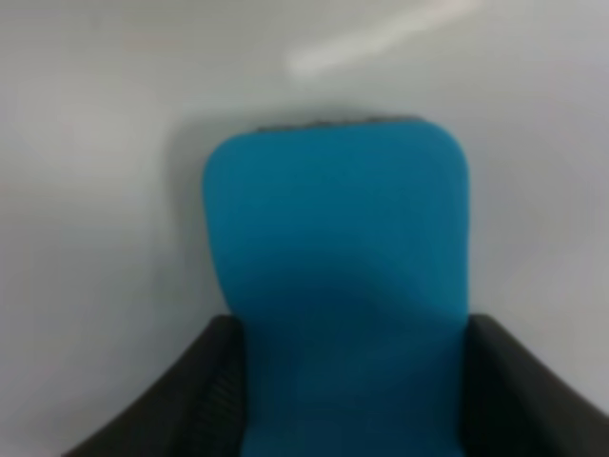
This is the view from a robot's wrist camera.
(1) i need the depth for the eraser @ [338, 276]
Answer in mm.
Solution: 119 millimetres
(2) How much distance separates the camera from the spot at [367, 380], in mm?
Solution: 122 millimetres
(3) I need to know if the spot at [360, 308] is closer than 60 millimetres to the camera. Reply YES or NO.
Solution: NO
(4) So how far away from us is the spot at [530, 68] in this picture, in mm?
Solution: 119 millimetres
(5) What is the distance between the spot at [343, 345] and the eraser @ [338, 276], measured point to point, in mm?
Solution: 15 millimetres
